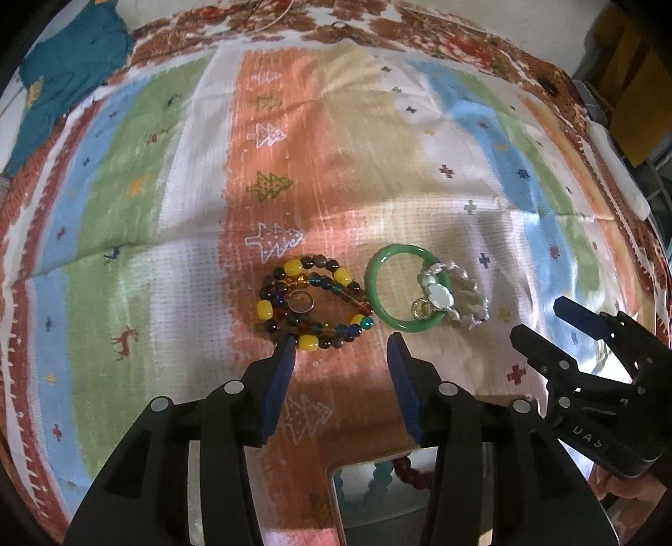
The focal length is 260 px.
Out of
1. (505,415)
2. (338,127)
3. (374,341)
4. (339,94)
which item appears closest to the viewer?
(505,415)

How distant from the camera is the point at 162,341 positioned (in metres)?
0.15

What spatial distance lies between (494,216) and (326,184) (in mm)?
177

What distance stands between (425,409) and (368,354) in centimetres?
11.5

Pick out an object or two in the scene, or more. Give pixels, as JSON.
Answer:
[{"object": "green bangle", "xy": [378, 294]}, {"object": "multicoloured bead bracelet", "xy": [313, 300]}, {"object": "small gold ring", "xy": [420, 308]}, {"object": "metal tin", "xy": [378, 500]}, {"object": "pale stone bracelet", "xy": [462, 296]}]

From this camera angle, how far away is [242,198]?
21.0cm

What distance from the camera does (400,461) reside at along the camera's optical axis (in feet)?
0.51

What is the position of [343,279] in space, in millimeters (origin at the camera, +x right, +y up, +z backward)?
(2, -2, -198)

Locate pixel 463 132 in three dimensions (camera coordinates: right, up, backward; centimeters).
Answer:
(17.3, 20.2, -29.1)

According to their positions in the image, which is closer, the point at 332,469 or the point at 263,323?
the point at 332,469

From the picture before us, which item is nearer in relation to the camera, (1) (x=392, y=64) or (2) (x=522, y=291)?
(2) (x=522, y=291)

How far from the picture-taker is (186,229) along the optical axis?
0.601 ft

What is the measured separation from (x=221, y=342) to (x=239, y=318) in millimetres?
22

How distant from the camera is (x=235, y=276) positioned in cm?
18.2

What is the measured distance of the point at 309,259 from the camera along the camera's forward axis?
0.642 feet

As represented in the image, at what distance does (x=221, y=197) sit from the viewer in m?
0.21

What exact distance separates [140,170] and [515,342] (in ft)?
1.21

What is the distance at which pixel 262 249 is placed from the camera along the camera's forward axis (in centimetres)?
18.6
